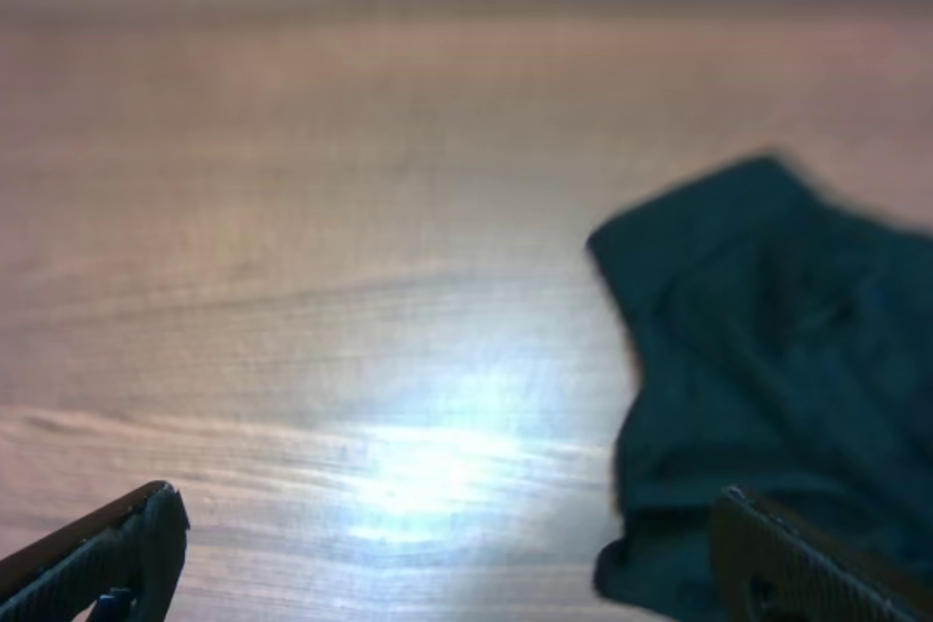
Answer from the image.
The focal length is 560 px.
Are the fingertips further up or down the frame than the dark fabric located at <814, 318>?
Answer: Down.
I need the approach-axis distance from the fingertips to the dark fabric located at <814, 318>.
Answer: 27.2 centimeters.
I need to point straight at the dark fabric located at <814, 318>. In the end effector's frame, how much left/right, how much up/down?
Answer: Right 24.9 centimeters, down 9.2 centimeters.
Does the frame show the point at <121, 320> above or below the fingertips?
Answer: Above.
